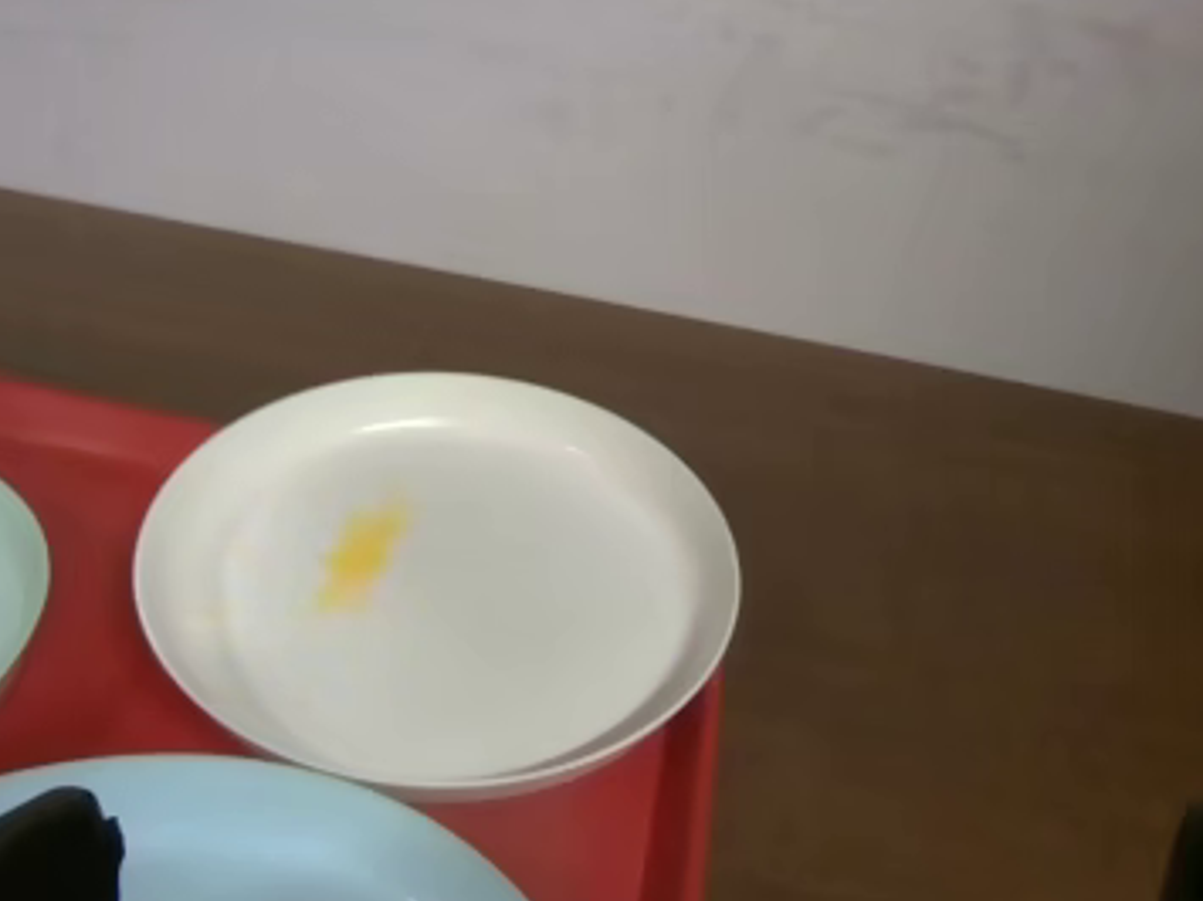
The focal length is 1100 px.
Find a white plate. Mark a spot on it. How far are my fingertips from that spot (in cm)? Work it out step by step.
Where the fingertips would meet: pixel (631, 850), depth: about 9.5 cm
White plate: pixel (435, 574), depth: about 36.6 cm
Forward = object depth - fingertip depth = 36.6 - 9.5 = 27.1 cm
Right of the fingertips: about -6.6 cm
Down from the fingertips: about 0.8 cm
Total distance = sqrt(forward^2 + right^2 + down^2) = sqrt(27.1^2 + (-6.6)^2 + 0.8^2) = 27.9 cm
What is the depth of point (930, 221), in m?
0.59
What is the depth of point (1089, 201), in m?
0.57
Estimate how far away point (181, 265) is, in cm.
57.3
